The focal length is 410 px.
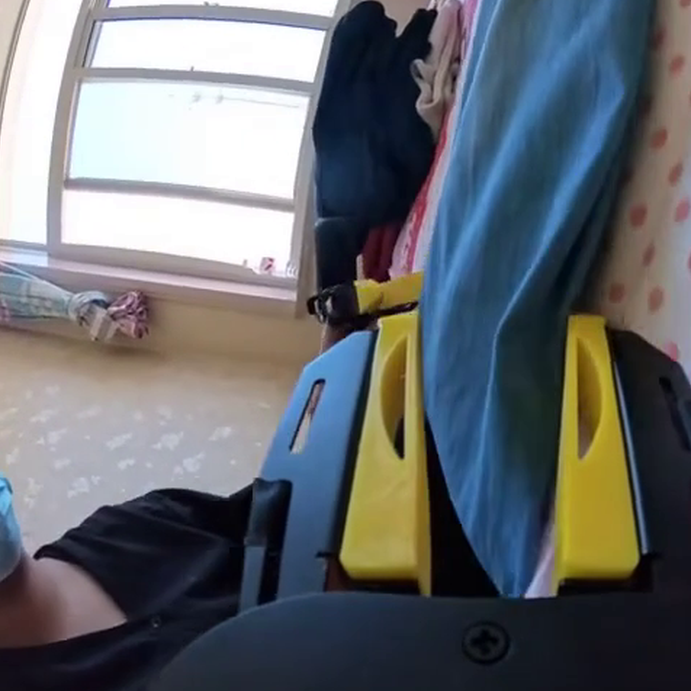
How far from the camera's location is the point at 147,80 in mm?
1519

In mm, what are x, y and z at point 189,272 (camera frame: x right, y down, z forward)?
(-706, -310, 1795)

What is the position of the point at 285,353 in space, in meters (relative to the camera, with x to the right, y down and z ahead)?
(-0.258, 0.034, 1.767)

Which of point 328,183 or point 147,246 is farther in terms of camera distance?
point 147,246

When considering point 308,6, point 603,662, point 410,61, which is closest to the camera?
point 603,662

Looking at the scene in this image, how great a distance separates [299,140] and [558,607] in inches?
71.04

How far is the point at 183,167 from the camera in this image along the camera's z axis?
65.80 inches

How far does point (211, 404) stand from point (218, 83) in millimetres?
1263

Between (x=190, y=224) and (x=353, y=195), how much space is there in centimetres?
139.2

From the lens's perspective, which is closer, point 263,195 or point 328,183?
point 328,183

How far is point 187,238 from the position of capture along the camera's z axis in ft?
5.84

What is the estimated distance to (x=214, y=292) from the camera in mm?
1673

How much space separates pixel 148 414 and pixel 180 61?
140.5cm

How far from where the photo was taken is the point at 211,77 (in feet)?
4.91

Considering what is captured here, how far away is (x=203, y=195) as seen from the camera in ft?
5.58

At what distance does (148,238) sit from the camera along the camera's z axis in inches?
70.46

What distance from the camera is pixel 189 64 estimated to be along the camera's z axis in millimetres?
1495

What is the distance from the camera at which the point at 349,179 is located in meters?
0.57

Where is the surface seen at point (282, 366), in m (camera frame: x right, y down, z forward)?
(-0.273, 0.089, 1.783)

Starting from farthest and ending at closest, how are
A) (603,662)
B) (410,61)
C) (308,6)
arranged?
1. (308,6)
2. (410,61)
3. (603,662)

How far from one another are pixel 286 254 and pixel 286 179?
31.6 centimetres

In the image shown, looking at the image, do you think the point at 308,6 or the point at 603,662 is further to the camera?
the point at 308,6

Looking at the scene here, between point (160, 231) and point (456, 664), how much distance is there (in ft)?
6.59
